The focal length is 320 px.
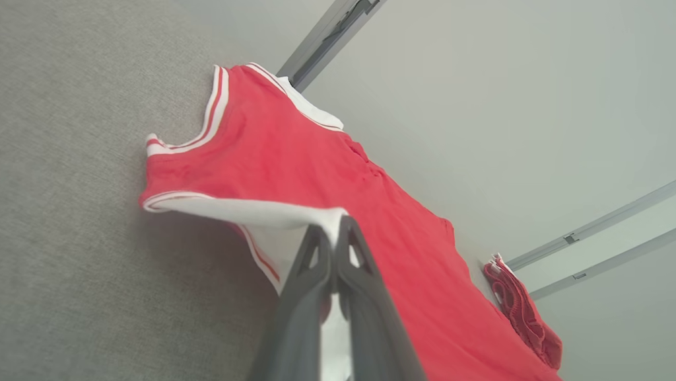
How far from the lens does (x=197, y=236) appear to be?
205mm

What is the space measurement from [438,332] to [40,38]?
1.196 feet

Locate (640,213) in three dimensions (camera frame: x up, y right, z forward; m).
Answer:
(-0.073, 0.958, 1.014)

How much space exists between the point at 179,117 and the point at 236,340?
0.165 metres

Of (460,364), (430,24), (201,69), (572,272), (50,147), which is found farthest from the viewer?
(572,272)

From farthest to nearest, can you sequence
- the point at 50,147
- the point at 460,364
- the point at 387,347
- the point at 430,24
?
the point at 430,24 > the point at 460,364 > the point at 50,147 > the point at 387,347

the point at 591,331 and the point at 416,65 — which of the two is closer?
the point at 416,65

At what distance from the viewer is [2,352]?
12.2 cm

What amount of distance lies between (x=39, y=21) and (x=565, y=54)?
872 mm

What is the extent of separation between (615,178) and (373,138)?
74.0 cm

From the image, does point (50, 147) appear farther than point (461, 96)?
No

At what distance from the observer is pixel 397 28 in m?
0.658

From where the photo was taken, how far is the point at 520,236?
1.110 m

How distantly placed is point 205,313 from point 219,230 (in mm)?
54

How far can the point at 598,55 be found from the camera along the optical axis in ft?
2.293

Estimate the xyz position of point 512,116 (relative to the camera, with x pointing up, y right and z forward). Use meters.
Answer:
(0.182, 0.427, 0.798)

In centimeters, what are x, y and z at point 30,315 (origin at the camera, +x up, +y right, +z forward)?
(-5.2, -12.8, 13.3)

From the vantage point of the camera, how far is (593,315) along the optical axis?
3.192 feet

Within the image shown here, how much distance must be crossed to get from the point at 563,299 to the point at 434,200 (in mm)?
543

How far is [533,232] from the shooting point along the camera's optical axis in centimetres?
109.6

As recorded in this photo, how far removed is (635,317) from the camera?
2.996 ft

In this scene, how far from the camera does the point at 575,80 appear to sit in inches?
29.06

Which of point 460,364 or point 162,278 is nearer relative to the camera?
point 162,278
